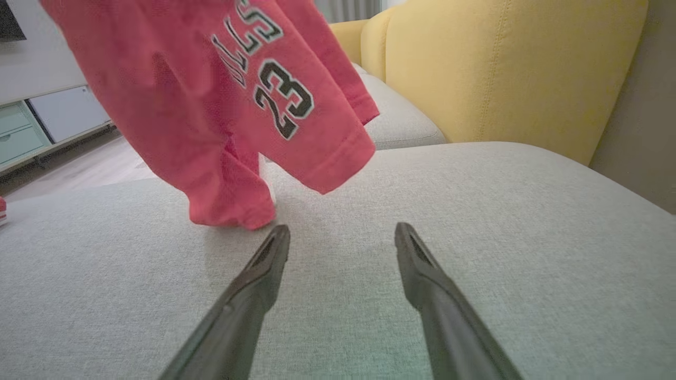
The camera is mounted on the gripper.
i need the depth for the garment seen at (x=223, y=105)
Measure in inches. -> Maybe 6.8 inches.
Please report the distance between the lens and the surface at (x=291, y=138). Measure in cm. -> Roughly 15.1 centimetres from the viewpoint.
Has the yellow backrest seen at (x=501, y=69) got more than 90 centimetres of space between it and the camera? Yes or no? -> No
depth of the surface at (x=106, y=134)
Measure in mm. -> 2518 millimetres or so.
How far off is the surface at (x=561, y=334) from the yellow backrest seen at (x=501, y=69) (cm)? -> That's roughly 50.0 centimetres.
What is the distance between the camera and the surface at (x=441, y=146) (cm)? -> It's 43.5 centimetres away.
